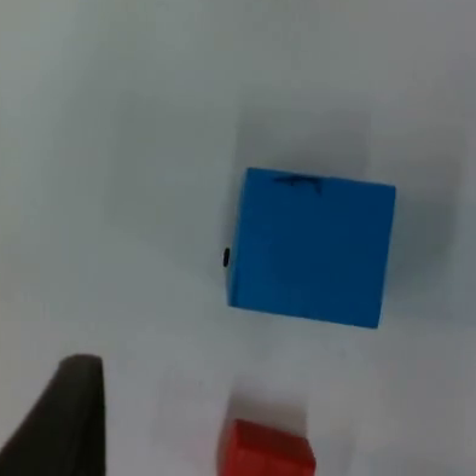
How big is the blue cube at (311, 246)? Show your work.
Real span: about 5.1 cm
Edges: (233, 236), (386, 257)
Span in the image = sqrt((386 - 233)^2 + (257 - 236)^2) = 154 px
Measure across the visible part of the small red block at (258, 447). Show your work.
Real span: about 3.3 cm
Edges: (222, 447), (309, 447)
Span in the image = 309 - 222 = 87 px
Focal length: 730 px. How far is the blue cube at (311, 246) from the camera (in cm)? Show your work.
Distance = focal length * real span / span in the image = 730 * 5.1 / 154 = 24.2 cm
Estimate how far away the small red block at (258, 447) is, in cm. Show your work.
Distance = focal length * real span / span in the image = 730 * 3.3 / 87 = 27.7 cm
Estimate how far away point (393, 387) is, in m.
0.292
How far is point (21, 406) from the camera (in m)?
0.310
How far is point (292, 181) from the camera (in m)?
0.252
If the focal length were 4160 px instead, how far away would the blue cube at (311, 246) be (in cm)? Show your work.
Distance = focal length * real span / span in the image = 4160 * 5.1 / 154 = 137.8 cm
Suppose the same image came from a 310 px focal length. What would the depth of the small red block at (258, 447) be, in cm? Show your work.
Distance = focal length * real span / span in the image = 310 * 3.3 / 87 = 11.8 cm
